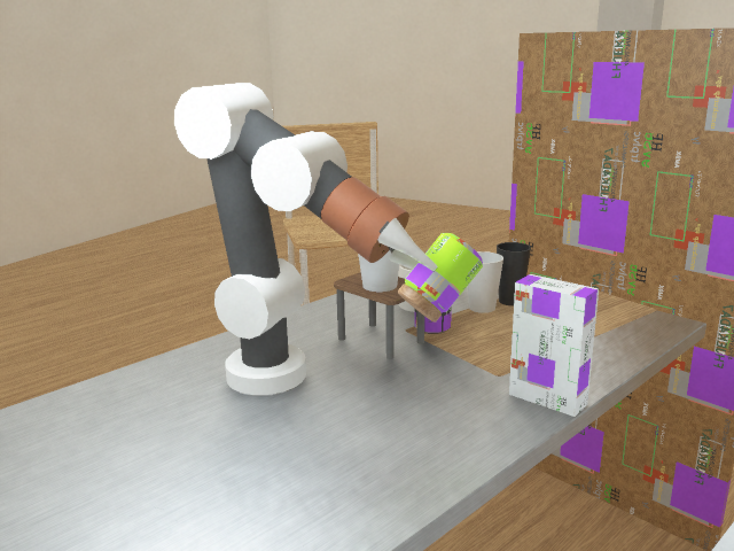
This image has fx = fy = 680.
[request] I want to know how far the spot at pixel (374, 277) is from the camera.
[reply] 110.5 centimeters
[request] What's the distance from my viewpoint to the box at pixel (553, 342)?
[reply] 92.4 centimeters
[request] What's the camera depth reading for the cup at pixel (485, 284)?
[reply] 126.8 centimeters
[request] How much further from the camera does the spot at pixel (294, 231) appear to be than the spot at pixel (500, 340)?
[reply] 155.1 centimeters
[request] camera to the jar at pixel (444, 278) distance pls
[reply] 84.1 centimeters
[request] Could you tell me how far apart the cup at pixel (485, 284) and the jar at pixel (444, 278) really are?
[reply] 44.6 centimeters
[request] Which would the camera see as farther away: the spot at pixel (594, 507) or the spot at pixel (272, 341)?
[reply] the spot at pixel (594, 507)
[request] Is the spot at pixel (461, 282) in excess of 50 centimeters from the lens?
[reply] yes
